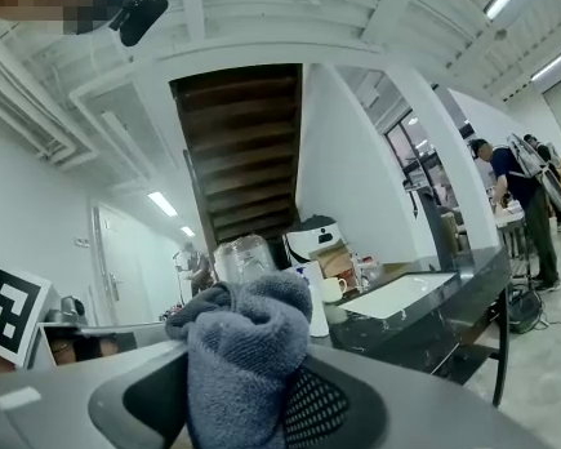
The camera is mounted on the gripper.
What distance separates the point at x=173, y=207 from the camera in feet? Around 10.6ft
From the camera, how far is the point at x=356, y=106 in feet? Around 5.0ft
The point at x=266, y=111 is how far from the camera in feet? Around 6.2ft
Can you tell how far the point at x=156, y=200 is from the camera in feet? Around 9.0ft
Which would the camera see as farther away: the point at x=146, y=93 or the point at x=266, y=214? The point at x=266, y=214
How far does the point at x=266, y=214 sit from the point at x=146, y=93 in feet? Around 7.1ft
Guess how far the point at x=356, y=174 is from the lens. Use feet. Around 5.6ft
